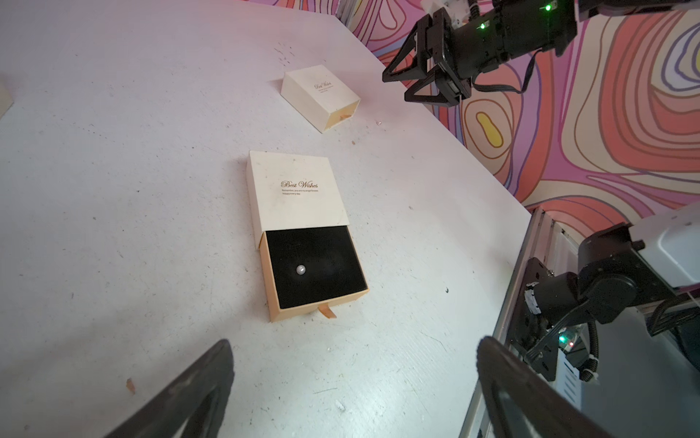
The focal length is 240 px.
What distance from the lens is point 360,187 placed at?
0.350 m

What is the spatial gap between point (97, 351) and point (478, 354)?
22.5 centimetres

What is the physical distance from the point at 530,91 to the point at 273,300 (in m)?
0.627

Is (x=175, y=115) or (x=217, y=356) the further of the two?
(x=175, y=115)

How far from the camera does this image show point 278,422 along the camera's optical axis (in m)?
0.179

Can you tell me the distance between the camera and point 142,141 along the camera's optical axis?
245 mm

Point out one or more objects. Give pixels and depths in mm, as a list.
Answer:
- table [113, 189]: 211 mm
- open box [295, 189]: 255 mm
- drawer [341, 287]: 228 mm

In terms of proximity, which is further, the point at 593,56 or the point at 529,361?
the point at 593,56

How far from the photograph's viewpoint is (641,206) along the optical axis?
48.1 cm

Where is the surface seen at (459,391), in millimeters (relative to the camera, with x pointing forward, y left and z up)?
(254, -112, -170)

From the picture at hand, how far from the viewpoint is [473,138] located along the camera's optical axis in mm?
627

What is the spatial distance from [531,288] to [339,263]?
1.049ft

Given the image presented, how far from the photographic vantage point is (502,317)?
1.109ft

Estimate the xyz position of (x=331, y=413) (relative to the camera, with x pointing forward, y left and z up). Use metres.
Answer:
(0.196, 0.016, -0.148)

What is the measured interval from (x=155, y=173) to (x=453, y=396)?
0.358 m

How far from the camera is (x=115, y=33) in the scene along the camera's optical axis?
1.001 feet

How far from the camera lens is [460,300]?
32.0 centimetres

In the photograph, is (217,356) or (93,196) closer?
(217,356)
